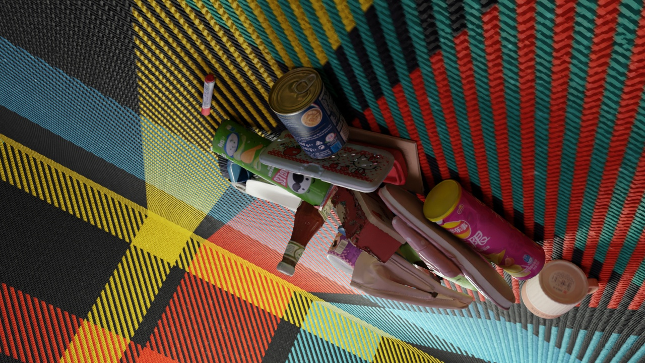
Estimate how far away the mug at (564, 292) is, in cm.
80.9
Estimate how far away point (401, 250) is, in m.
0.976
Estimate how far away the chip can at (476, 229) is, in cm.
72.9
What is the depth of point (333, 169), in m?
0.655
